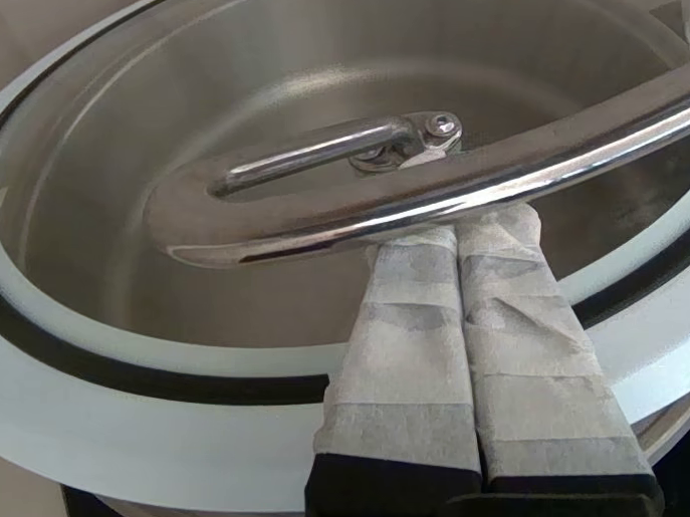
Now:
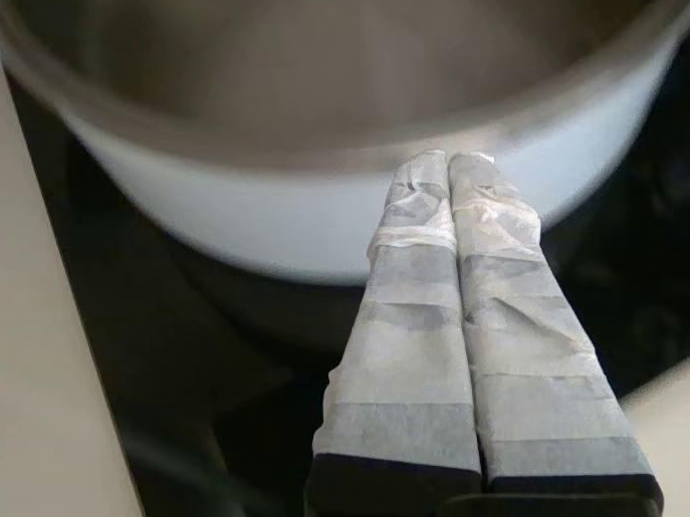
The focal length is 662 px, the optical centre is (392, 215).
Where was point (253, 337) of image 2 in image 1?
out of view
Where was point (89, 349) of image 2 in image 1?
out of view
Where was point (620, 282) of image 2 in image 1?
out of view
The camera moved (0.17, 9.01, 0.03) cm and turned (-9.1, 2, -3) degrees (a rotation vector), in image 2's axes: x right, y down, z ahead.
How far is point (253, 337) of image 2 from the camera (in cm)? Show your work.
In image 1: out of view, so can't triangulate
Depth ≈ 29.5 cm
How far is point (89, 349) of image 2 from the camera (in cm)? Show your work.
In image 1: out of view, so can't triangulate
Depth ≈ 29.4 cm
